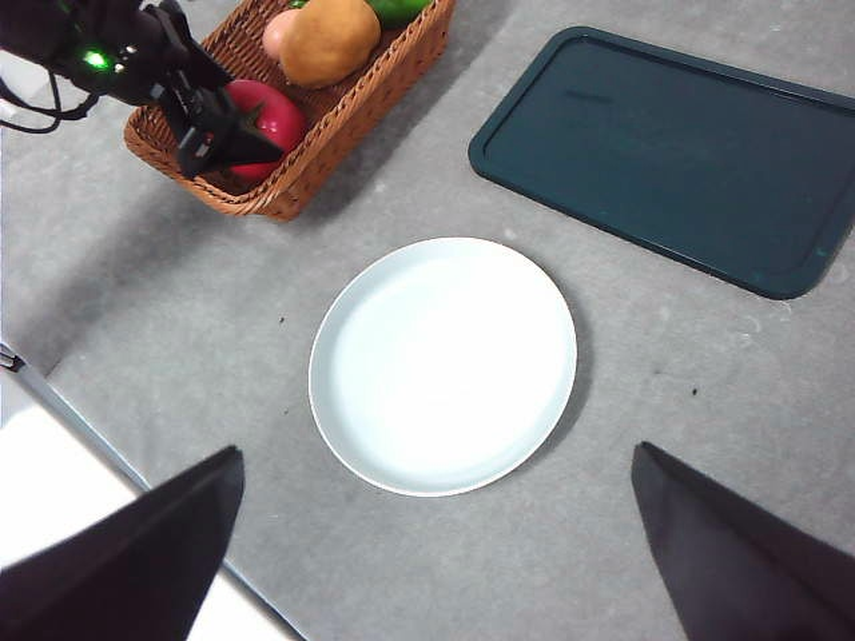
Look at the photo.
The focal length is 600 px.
**Question:** In the end effector's frame, what is the left/right and up/down move toward the tomato at pixel (277, 119)? Measure in cm.
**Answer:** Left by 13.1 cm; up by 4.5 cm.

**Question:** Forward distance along the approach axis, fingertips to the tomato at pixel (277, 119)? Measure in cm.
**Answer:** Around 41.5 cm.

